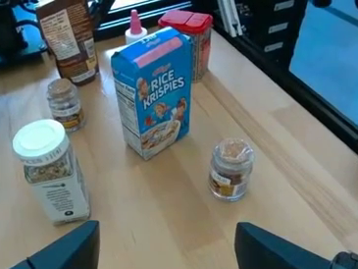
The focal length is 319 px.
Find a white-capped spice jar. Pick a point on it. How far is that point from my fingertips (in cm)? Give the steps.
Where the fingertips would meet: at (166, 235), depth ≈ 11.0 cm
White-capped spice jar: at (48, 171), depth ≈ 27.0 cm
Ahead = object depth − fingertip depth = 27.0 − 11.0 = 16.0 cm
Right of the fingertips ≈ -8.5 cm
Down from the fingertips ≈ -2.6 cm
Distance = √(ahead² + right² + down²) = √(16.0² + (-8.5)² + (-2.6)²) = 18.3 cm
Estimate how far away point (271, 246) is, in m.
0.08
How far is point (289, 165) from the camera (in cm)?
35.7
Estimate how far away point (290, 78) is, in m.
0.45
